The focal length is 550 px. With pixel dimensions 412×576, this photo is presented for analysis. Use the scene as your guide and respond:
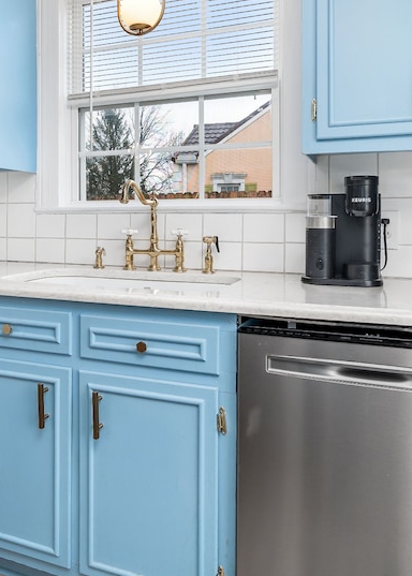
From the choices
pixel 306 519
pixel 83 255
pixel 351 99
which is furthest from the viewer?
pixel 83 255

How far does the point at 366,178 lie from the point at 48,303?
1068 mm

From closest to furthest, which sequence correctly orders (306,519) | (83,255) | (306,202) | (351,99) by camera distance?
(306,519) → (351,99) → (306,202) → (83,255)

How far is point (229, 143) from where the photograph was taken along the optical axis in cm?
232

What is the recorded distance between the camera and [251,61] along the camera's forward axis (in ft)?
7.35

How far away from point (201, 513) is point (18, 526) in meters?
0.66

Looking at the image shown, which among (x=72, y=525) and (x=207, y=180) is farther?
(x=207, y=180)

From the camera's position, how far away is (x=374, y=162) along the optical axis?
6.59 feet

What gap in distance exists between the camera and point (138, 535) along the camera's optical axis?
64.6 inches

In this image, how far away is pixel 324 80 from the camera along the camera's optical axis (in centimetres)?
173

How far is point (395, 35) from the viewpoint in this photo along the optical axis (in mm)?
1659

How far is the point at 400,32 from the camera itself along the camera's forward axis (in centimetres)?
165

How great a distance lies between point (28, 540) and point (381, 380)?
124 centimetres

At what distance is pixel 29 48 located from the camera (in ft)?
8.09

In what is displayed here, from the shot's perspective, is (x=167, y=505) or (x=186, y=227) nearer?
(x=167, y=505)

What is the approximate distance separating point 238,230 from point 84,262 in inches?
29.2

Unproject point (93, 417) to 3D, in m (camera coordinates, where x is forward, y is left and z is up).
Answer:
(1.65, 0.34, -0.39)

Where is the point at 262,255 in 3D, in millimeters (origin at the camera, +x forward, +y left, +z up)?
(2205, -222, 131)

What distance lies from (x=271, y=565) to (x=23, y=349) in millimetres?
966

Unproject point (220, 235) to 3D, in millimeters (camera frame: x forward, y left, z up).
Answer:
(2260, -57, 219)

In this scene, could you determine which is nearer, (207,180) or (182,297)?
(182,297)

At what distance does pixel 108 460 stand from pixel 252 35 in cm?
173

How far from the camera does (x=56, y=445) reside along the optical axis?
173 cm
